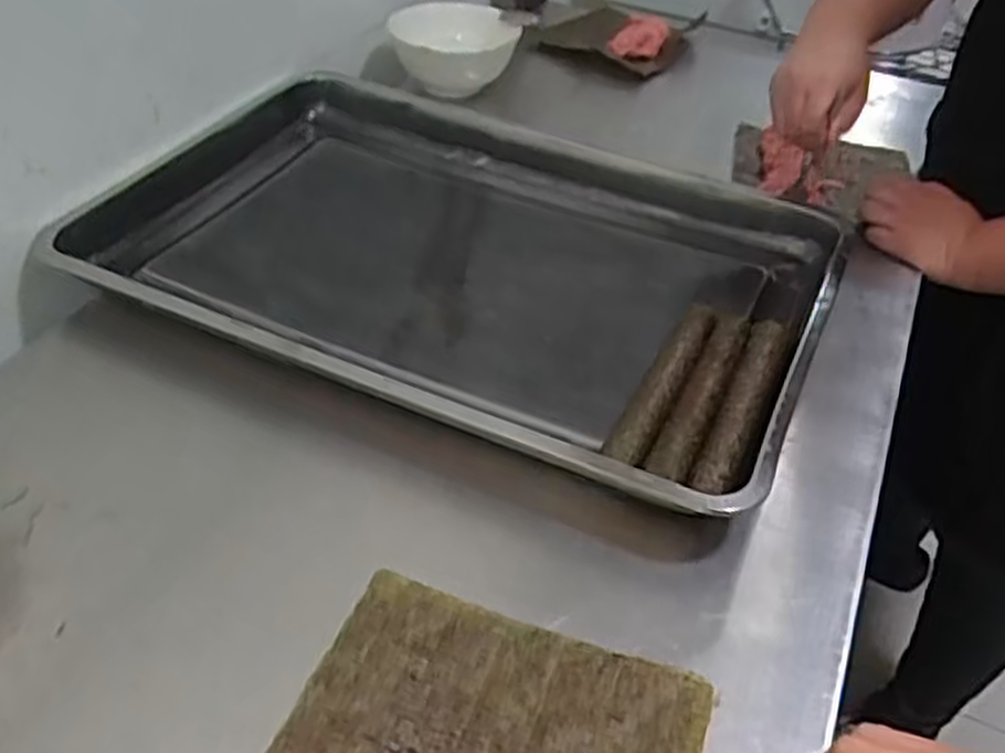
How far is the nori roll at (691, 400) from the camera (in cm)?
63.3
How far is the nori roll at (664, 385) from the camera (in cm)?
65.3
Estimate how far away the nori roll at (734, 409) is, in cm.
62.3
